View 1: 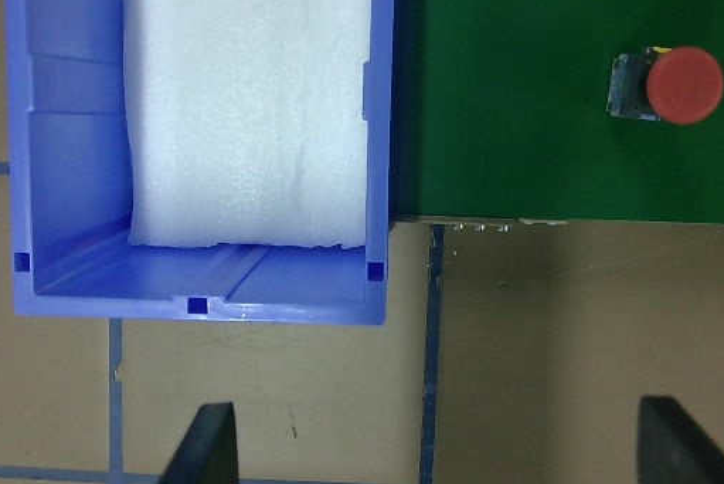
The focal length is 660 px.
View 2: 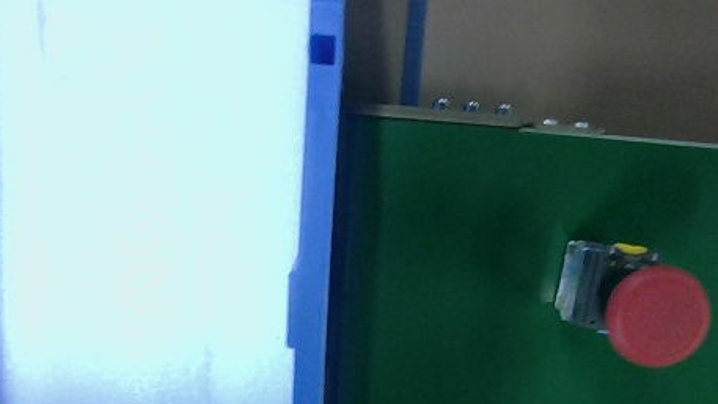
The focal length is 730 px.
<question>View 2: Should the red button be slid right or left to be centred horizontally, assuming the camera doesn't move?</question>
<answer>left</answer>
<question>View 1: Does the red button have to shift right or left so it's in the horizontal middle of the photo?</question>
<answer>left</answer>
